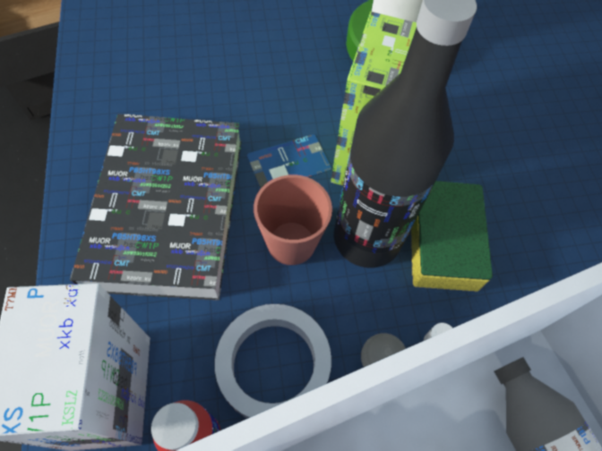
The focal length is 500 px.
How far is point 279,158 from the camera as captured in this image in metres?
0.58

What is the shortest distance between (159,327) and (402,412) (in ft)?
0.81

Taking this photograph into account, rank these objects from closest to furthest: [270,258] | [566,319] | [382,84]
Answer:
[382,84] → [566,319] → [270,258]

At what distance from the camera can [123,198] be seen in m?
0.52

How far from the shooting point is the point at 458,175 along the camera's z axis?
1.917ft

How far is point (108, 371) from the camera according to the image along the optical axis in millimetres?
367

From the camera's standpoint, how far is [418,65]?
0.998 feet

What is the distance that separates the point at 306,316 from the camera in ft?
1.56

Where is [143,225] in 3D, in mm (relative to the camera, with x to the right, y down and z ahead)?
(-155, 0, 504)

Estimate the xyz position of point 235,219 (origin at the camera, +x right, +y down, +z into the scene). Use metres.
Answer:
(-0.071, -0.006, 0.548)

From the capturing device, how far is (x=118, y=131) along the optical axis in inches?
21.81

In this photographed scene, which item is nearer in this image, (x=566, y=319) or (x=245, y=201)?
(x=566, y=319)

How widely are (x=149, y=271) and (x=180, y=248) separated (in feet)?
0.12

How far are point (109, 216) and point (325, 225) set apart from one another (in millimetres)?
218

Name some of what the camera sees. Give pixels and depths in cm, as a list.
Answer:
- box (65, 370): 32.5 cm
- card (289, 159): 58.5 cm
- cup (292, 216): 53.5 cm

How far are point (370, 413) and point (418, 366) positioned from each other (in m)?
0.21

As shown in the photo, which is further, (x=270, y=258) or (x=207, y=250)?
(x=270, y=258)

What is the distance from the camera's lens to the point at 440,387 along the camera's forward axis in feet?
1.54
